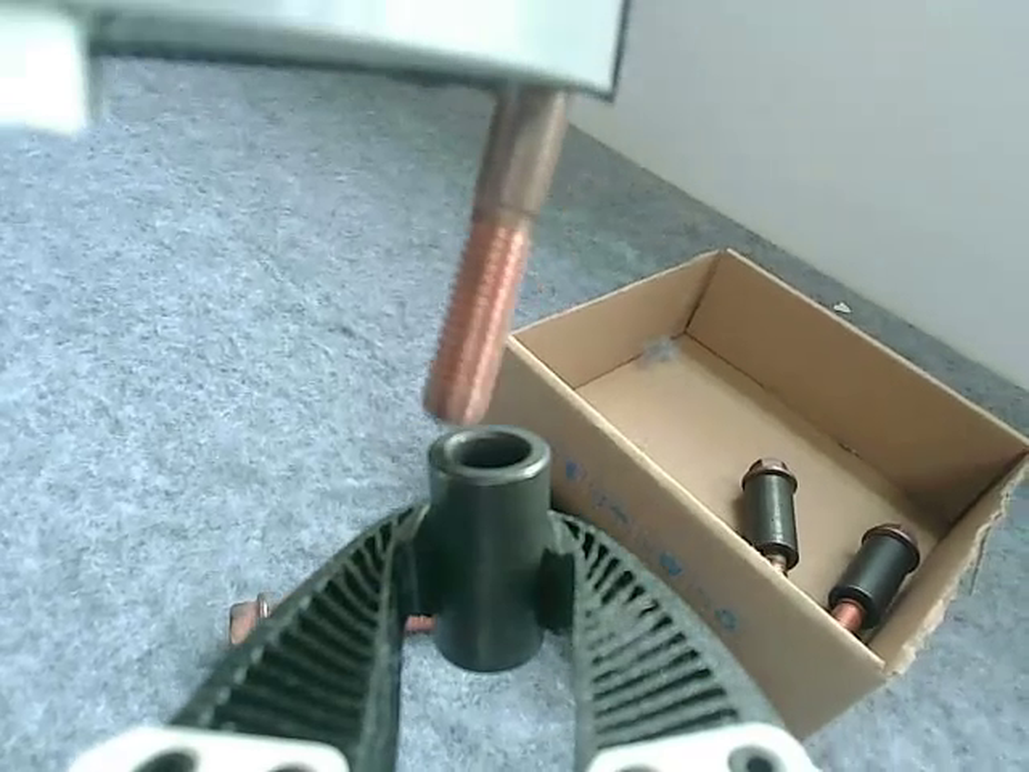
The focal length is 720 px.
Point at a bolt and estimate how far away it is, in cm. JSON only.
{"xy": [491, 274], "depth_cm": 9.1}
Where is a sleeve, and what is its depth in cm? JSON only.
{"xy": [486, 549], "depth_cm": 10.1}
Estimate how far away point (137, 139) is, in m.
0.41
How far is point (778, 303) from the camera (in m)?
0.33
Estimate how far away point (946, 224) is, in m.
0.41
